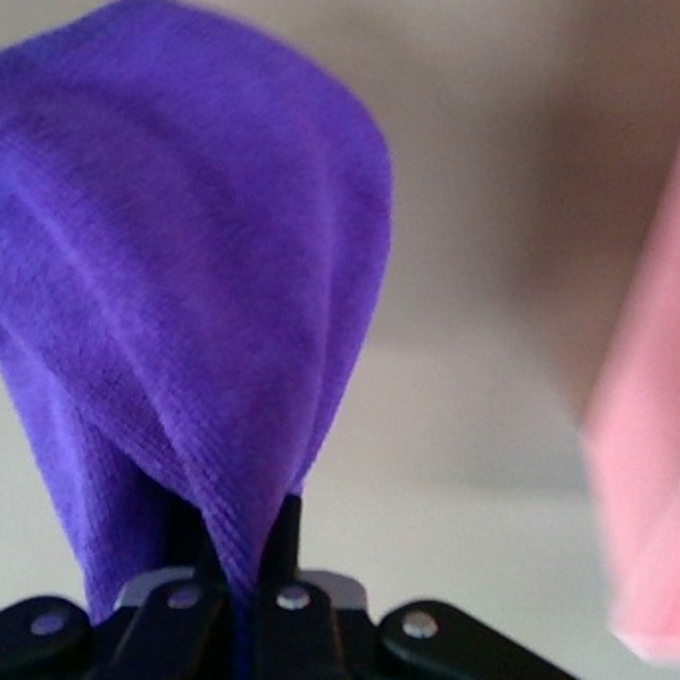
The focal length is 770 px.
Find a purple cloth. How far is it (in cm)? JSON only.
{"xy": [151, 193], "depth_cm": 16.1}
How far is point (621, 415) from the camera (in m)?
0.34
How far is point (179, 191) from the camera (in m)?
0.17
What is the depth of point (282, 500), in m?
0.15
